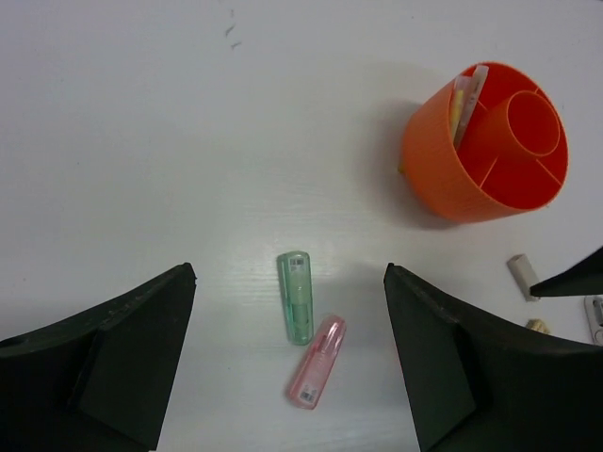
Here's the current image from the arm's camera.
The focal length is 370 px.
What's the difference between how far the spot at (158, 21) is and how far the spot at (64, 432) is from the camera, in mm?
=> 280
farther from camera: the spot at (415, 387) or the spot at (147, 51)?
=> spot at (147, 51)
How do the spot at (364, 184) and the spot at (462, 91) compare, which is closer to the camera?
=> spot at (462, 91)
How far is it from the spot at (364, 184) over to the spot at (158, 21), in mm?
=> 256
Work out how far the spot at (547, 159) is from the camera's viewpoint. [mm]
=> 376
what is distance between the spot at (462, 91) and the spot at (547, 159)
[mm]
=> 129
